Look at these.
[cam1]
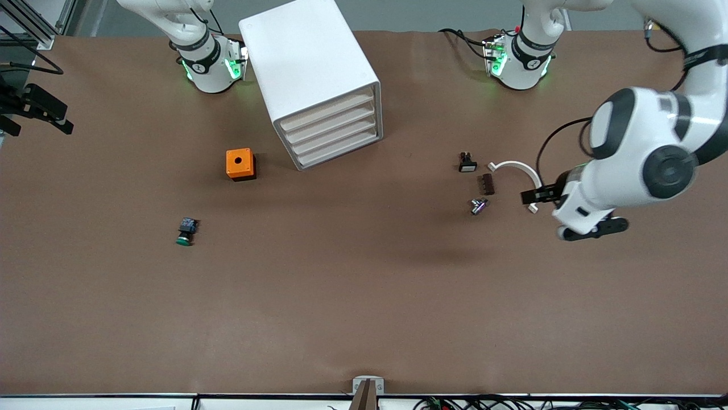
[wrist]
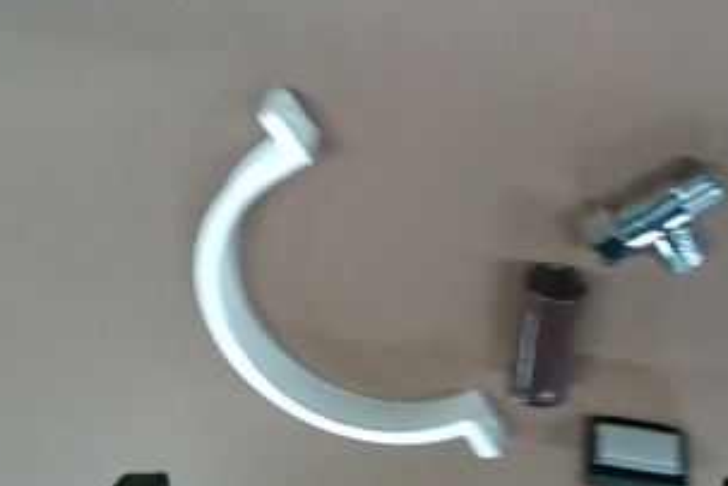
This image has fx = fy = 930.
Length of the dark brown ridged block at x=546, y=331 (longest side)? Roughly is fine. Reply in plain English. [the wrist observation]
Around 65 mm long.

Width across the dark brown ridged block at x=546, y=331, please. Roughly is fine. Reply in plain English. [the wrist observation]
Approximately 26 mm.

